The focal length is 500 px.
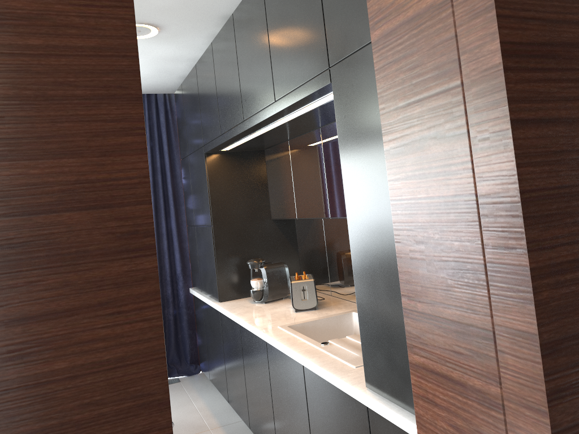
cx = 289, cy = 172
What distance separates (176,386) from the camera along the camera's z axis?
4.20 m

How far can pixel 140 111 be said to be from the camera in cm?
67

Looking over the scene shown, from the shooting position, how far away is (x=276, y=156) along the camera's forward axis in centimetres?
369

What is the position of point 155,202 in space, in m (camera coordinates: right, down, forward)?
(-1.21, 0.27, 4.51)

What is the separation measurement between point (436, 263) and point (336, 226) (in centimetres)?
217

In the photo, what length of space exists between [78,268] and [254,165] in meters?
3.24

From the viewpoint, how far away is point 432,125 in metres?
1.13

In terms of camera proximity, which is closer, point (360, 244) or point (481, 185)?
point (481, 185)

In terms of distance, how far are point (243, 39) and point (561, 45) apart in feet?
6.37

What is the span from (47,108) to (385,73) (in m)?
0.87

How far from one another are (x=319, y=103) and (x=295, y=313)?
1.44 meters

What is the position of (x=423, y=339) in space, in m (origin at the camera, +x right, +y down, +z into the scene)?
(0.33, 0.41, 1.22)

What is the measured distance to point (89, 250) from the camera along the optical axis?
630 millimetres

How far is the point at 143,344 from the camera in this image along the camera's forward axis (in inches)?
25.4

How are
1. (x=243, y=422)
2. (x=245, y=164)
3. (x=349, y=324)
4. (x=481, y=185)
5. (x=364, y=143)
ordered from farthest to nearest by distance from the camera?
1. (x=245, y=164)
2. (x=243, y=422)
3. (x=349, y=324)
4. (x=364, y=143)
5. (x=481, y=185)

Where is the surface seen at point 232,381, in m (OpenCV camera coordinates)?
(-0.39, 1.45, 3.47)

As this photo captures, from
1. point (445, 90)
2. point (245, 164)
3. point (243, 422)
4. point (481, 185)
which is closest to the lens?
point (481, 185)

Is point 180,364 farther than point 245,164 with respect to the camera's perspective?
Yes

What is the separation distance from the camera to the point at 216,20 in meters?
2.95

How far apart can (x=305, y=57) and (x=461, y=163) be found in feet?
3.63

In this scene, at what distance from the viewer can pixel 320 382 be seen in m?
2.13

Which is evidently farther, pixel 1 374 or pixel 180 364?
pixel 180 364

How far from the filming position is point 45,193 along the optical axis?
617 mm
